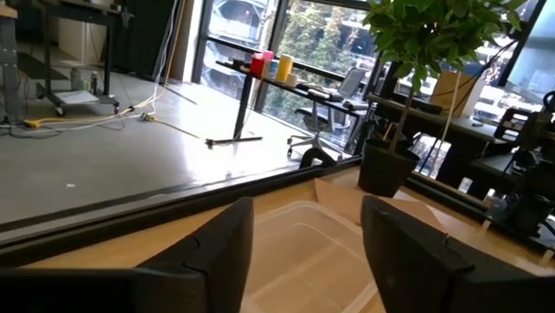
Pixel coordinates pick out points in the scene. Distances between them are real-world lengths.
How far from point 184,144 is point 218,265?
2.705 meters

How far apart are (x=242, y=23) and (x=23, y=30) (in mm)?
2381

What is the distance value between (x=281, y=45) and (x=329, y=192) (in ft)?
11.431

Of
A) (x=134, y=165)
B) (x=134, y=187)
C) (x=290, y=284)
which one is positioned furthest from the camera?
(x=134, y=165)

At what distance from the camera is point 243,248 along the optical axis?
0.093 metres

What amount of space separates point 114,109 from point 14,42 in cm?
94.5

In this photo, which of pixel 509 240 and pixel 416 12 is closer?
pixel 416 12

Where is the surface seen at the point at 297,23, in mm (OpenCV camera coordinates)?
(237, -1560, 3602)

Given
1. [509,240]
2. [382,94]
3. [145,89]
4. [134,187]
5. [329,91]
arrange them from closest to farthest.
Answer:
[509,240]
[382,94]
[134,187]
[329,91]
[145,89]

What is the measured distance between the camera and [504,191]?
855mm

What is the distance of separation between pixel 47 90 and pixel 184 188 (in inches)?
63.50

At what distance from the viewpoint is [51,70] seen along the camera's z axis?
2.923 m

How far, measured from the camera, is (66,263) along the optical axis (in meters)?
0.283

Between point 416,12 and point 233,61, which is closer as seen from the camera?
point 416,12

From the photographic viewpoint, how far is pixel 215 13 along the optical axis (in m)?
4.195

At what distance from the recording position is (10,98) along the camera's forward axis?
2.152 metres

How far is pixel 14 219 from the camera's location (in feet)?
4.495

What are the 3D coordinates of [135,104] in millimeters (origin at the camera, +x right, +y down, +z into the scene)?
(-1481, -540, 3168)

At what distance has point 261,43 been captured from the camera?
3906 mm

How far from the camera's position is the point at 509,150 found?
40.32 inches

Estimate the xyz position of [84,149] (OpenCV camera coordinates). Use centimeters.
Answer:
(-135.3, -4.6, 211.5)

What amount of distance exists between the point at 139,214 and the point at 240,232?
1.037 ft

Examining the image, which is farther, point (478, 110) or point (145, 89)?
point (145, 89)
